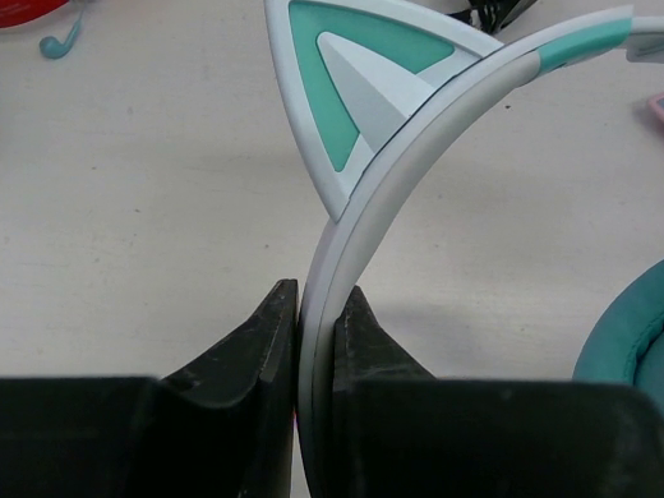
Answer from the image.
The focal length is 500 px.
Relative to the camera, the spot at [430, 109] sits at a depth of 10.6cm.
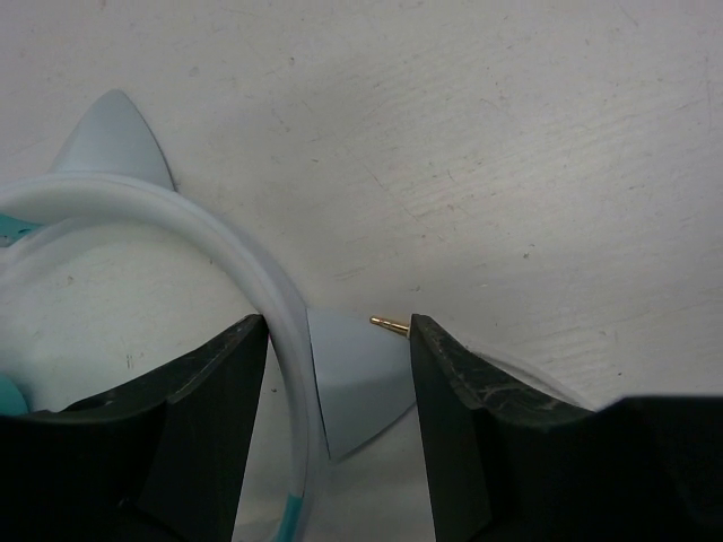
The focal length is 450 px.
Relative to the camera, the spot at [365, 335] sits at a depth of 16.1cm.
